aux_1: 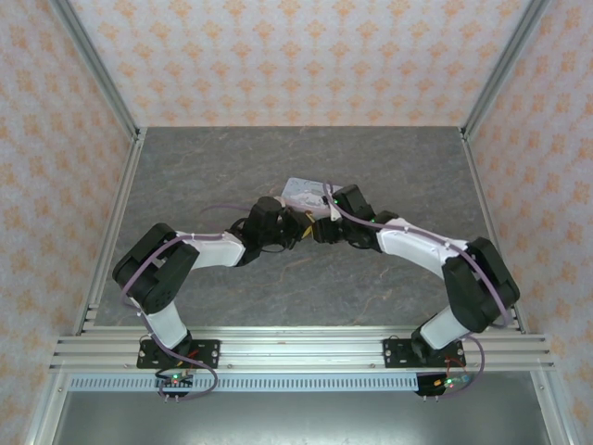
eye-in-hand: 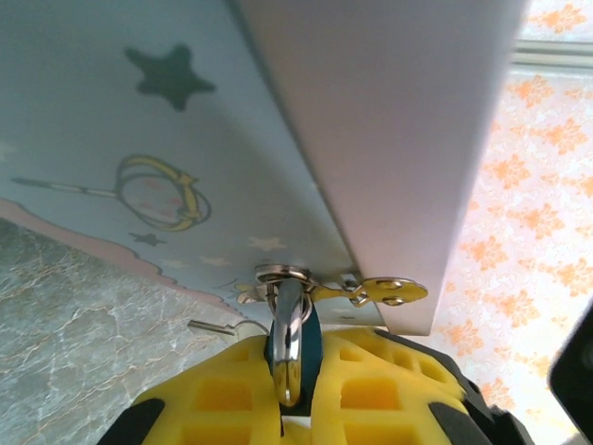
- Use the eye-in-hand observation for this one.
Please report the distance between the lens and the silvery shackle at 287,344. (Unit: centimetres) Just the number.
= 6.5
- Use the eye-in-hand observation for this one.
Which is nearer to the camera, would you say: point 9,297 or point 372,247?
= point 372,247
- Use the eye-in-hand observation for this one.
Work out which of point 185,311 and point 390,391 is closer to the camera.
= point 390,391
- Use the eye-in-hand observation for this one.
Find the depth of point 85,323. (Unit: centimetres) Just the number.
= 13.2
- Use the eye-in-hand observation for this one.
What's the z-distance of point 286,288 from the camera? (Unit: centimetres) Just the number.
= 7.2
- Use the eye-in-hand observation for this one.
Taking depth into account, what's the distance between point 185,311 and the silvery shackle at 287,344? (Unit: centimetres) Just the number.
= 13.2
